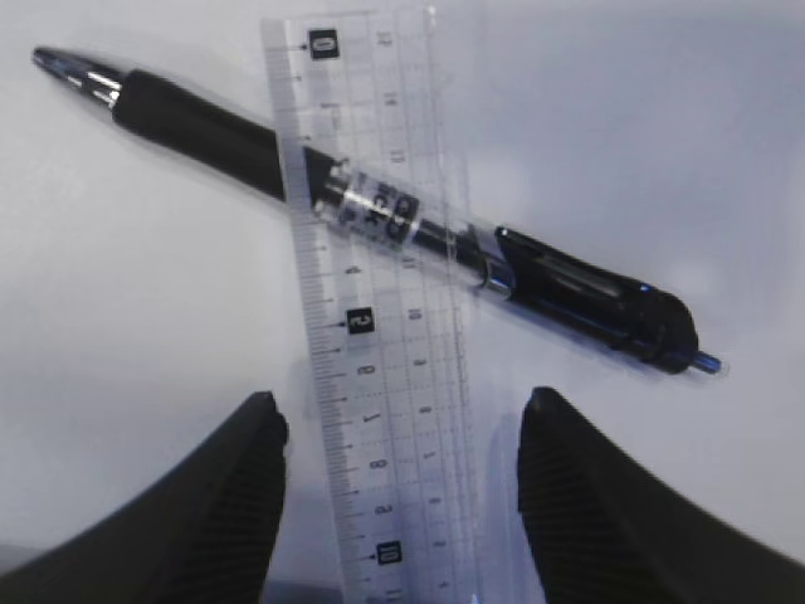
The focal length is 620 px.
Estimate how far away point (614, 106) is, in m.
0.13
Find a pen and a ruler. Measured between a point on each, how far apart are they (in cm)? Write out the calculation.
Pen: pixel (621, 311), depth ≈ 13.1 cm
Ruler: pixel (350, 74), depth ≈ 11.5 cm
Gap across the image ≈ 7.2 cm
Depth gap = 13.1 - 11.5 = 1.6 cm
Distance = √(gap across the image² + depth gap²) = √(7.2² + 1.6²) = 7.4 cm
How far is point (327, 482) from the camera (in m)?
0.14
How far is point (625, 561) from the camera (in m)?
0.07
